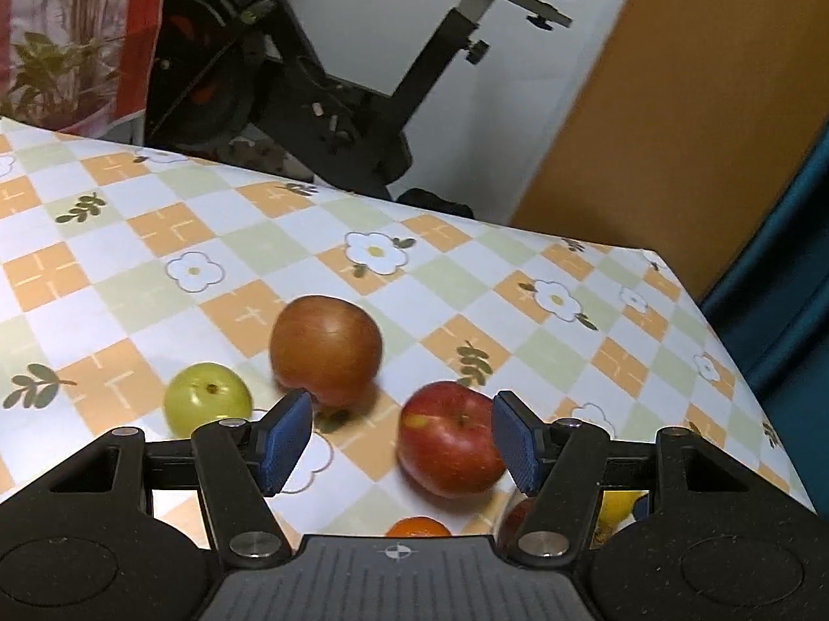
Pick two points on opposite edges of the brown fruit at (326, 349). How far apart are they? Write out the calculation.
Physical size ≈ 6.2 cm
Edges: (274, 323), (375, 374)
Apparent size = √((375 - 274)² + (374 - 323)²) = 113 px
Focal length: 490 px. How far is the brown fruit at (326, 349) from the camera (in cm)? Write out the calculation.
Depth = focal length × physical size / apparent size = 490 × 6.2 / 113 = 26.9 cm
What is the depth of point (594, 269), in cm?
51.8
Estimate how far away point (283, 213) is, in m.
0.409
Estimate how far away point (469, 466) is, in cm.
22.8
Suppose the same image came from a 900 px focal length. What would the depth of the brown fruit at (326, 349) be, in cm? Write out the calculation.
Depth = focal length × physical size / apparent size = 900 × 6.2 / 113 = 49.4 cm
